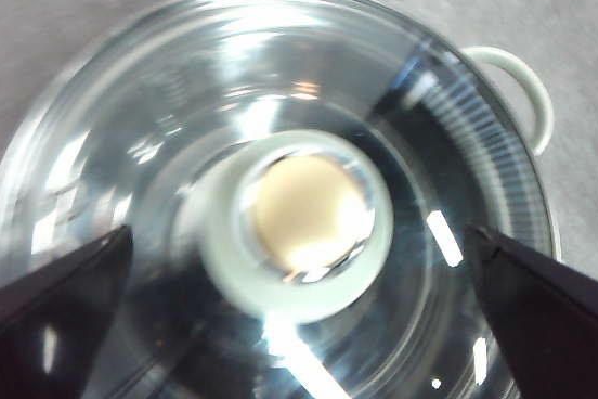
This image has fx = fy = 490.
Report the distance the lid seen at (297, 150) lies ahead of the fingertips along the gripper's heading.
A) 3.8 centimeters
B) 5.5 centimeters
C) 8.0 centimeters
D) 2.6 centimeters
B
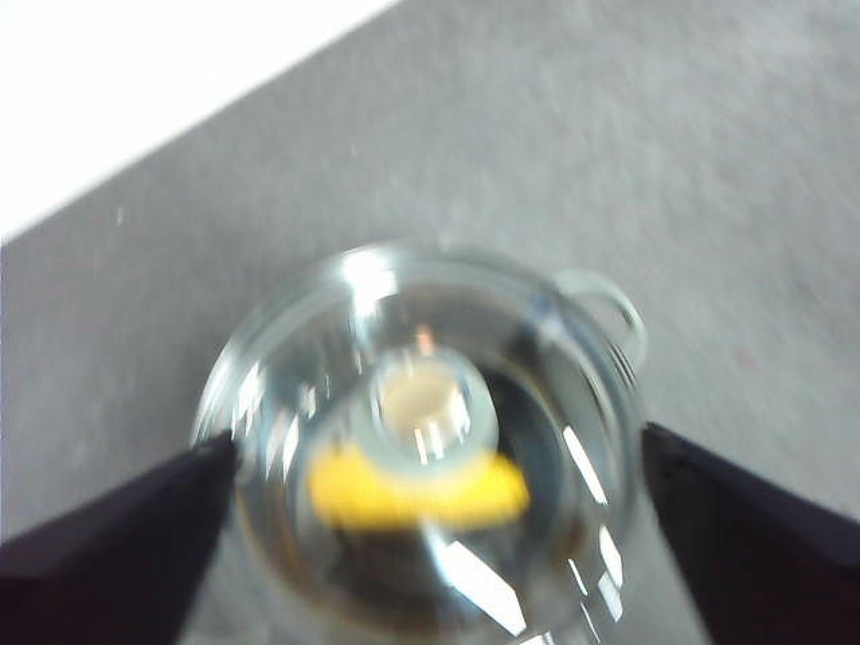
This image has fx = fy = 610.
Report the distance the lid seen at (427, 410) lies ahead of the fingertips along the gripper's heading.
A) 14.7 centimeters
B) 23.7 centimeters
A
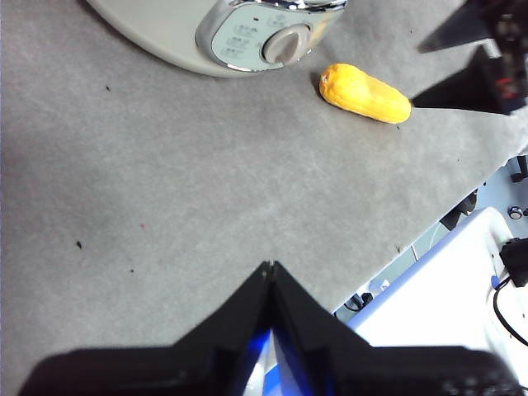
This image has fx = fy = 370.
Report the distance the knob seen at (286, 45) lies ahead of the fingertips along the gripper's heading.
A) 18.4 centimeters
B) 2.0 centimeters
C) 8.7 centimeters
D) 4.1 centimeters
A
